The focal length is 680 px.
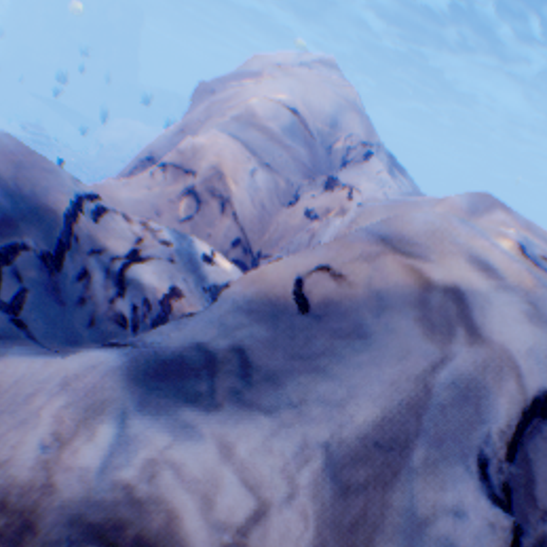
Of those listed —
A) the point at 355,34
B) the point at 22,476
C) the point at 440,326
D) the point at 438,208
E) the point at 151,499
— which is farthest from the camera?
the point at 355,34

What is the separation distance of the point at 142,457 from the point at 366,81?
53.0 m

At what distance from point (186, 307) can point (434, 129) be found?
61420 millimetres

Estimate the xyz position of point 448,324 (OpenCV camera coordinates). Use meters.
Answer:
(0.57, 0.17, 2.15)

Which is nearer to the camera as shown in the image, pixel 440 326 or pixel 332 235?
pixel 440 326

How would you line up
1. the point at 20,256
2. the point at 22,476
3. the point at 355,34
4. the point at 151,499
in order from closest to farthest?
the point at 151,499
the point at 22,476
the point at 20,256
the point at 355,34

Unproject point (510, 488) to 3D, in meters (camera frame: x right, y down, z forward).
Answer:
(0.73, 0.66, 1.93)

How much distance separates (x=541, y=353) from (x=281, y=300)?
871 millimetres

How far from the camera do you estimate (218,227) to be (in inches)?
218

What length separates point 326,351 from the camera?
210 cm

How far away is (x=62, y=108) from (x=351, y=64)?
62.2ft

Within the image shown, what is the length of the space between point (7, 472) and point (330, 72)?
7.24m

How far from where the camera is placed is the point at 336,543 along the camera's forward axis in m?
1.70

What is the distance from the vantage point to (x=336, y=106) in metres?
7.15

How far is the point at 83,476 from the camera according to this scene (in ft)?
5.79

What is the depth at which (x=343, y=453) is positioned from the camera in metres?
1.84

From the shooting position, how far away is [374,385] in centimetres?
198

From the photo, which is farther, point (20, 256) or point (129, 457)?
point (20, 256)

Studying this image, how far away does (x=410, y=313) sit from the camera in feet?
7.23

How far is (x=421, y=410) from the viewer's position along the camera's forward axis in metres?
1.92

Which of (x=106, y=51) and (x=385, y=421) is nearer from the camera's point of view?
(x=385, y=421)

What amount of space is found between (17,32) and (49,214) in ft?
170

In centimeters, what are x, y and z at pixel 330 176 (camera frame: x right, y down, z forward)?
(51, -76, 598)
